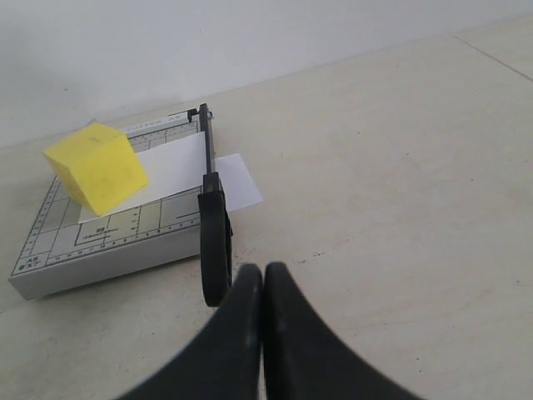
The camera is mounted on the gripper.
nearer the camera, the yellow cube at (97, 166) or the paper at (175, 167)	The yellow cube
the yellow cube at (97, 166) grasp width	7.6 centimetres
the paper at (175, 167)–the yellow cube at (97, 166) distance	8.5 centimetres
